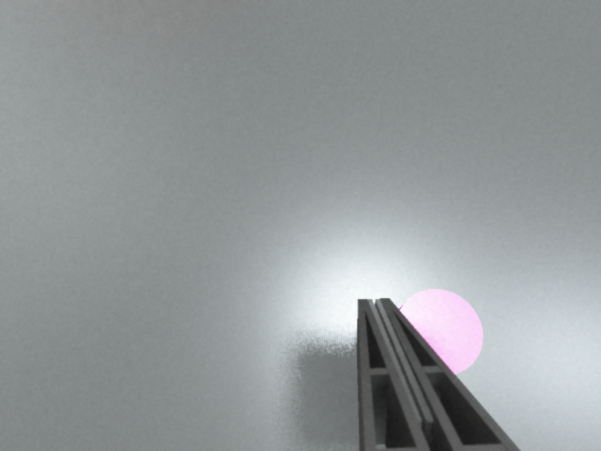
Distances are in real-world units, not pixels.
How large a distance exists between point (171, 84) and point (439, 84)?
0.180 m

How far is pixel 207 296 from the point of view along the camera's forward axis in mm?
212

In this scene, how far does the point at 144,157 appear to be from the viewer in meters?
0.247

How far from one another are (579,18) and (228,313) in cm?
27.5

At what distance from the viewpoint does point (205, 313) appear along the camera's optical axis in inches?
8.22

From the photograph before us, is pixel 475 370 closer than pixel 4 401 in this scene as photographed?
Yes

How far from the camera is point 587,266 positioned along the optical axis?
18.6 centimetres

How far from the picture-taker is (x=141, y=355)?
207mm

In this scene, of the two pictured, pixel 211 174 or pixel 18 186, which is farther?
pixel 18 186

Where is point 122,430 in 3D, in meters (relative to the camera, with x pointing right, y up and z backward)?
(-0.093, -0.108, -0.196)

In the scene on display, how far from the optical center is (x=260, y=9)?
0.271 metres

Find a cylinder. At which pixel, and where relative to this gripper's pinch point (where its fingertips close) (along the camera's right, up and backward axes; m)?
(446, 326), offset (0.040, -0.014, -0.050)

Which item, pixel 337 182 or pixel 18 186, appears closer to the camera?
pixel 337 182

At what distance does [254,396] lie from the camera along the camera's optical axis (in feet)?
0.629

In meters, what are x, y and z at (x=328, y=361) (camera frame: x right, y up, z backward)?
(0.014, -0.069, -0.191)

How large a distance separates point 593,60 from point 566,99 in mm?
31

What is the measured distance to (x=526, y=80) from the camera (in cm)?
22.2

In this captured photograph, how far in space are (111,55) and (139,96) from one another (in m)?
0.048
